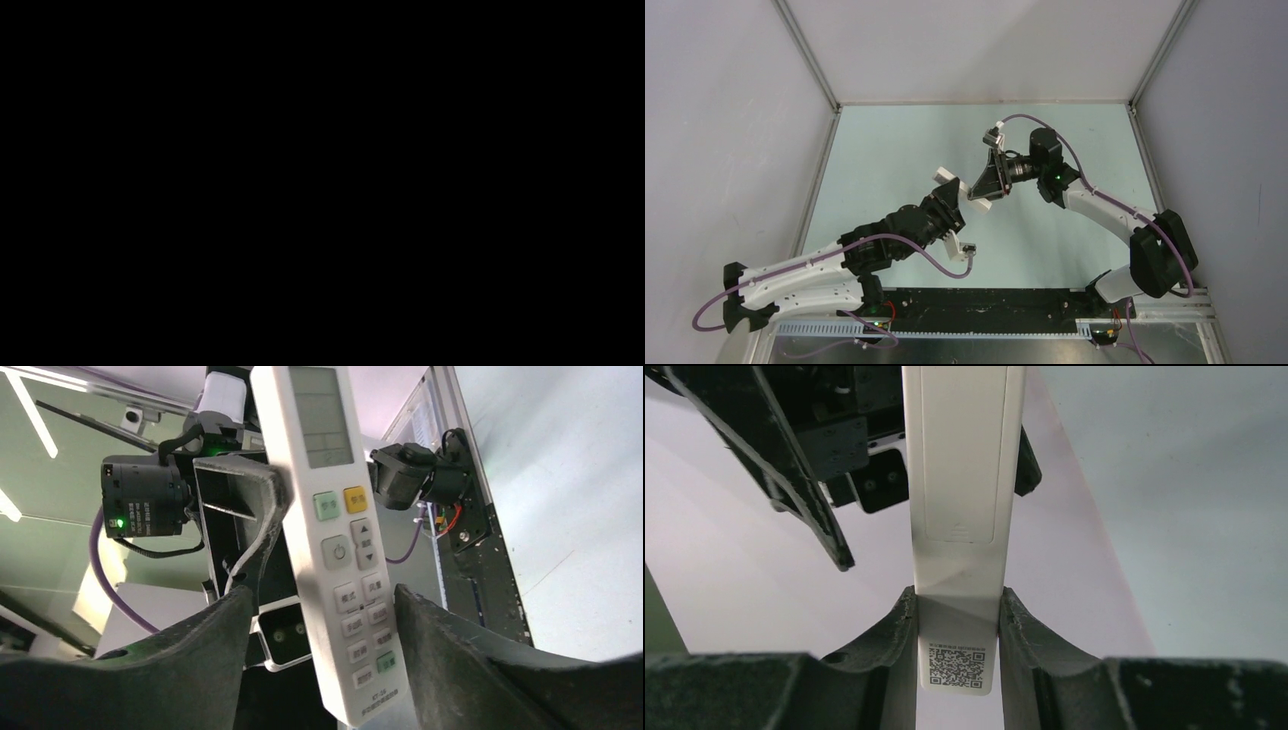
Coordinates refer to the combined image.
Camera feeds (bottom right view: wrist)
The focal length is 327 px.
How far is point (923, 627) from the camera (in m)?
0.092
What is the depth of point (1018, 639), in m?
0.084
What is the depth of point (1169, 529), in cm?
48.0
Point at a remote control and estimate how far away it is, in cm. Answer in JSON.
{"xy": [959, 479], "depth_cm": 10.9}
